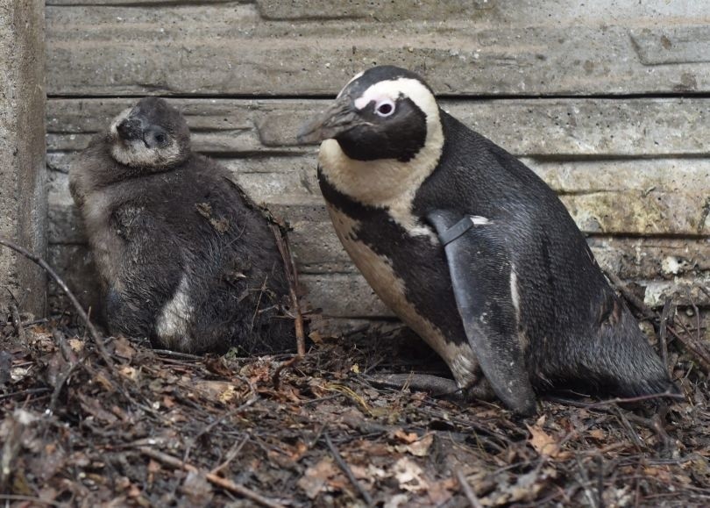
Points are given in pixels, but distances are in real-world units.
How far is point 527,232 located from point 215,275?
1.41 meters

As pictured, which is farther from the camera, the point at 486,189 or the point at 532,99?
the point at 532,99

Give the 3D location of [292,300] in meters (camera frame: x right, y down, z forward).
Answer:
(-0.26, 0.19, 8.12)

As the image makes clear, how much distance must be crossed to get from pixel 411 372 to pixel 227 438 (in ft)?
6.99

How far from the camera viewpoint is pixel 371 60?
844 centimetres

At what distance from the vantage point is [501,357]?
22.5 ft

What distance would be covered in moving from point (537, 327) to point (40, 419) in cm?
230

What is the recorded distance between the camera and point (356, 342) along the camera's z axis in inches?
335

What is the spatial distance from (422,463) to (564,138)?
2.88 metres

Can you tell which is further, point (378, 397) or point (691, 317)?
point (691, 317)

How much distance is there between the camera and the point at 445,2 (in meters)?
8.41

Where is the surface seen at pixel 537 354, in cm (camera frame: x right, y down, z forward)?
(69, 38, 729)

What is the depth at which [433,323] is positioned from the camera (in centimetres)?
727

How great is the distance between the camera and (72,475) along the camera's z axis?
5.28 metres

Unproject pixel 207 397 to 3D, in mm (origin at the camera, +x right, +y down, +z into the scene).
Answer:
(-479, 464, 6289)

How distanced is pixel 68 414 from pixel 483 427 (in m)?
1.49

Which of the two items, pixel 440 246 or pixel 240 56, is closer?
pixel 440 246

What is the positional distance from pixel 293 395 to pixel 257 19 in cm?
229

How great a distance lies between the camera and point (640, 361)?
755 cm

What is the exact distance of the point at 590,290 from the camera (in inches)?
295

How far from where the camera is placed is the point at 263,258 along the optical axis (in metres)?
8.14
